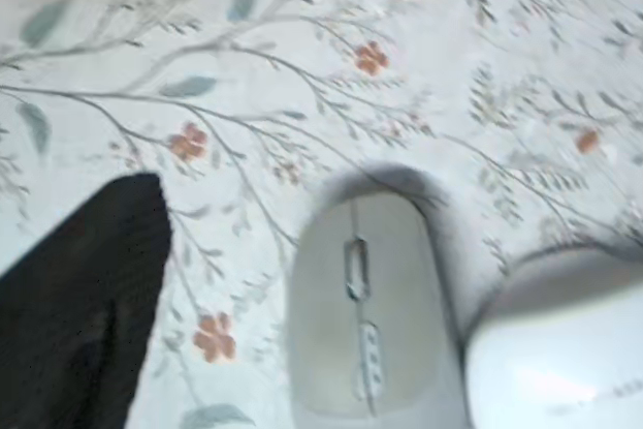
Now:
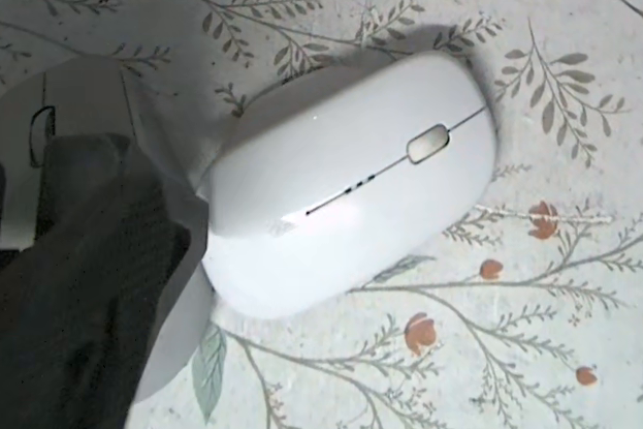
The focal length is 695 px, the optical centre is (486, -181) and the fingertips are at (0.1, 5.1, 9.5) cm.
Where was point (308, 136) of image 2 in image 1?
[583, 327]
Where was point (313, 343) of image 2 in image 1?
out of view
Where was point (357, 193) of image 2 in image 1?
[627, 398]
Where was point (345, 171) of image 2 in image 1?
[616, 370]
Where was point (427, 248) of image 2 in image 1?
out of view
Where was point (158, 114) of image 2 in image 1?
[439, 256]
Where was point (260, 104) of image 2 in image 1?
[529, 271]
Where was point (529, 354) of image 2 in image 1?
out of view
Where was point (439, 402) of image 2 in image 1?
out of view
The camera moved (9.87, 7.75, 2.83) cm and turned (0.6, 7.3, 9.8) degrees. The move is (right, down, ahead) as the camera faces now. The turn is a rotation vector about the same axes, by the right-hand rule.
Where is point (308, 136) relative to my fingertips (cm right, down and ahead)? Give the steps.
Same point in image 1: (583, 327)
Lens distortion: small
With the camera's turn undone = (583, 327) rotated by (-0.6, -7.3, -9.8) degrees = (579, 313)
Shift in x = 579 - 308 = 271 px
Pixels from centre = 579 - 486 = 93 px
Depth = (focal length * move right - pixels from centre * move ahead) / shift = (695 * 9.87 - 93 * 2.83) / 271 = (6859.65 - 263.19) / 271 = 6596.46 / 271 = 24.3 cm
Right of the camera: about -6.3 cm
Down from the camera: about 10.4 cm
From the fingertips = (right, down, depth) - fingertips = (-6.3, 10.4, 24.3) - (0.1, 5.1, 9.5) = (-6.4, 5.3, 14.8) cm
Is that point where the fingertips would close? no
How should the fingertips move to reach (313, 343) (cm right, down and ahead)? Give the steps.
Same point in image 1: out of view, so can't triangulate
Depth: about 25.5 cm
Right of the camera: about -6.4 cm
Down from the camera: about 18.0 cm
From the fingertips = (right, down, depth) - fingertips = (-6.4, 18.0, 25.5) - (0.1, 5.1, 9.5) = (-6.5, 12.9, 16.0) cm
Is that point where the fingertips would close? no
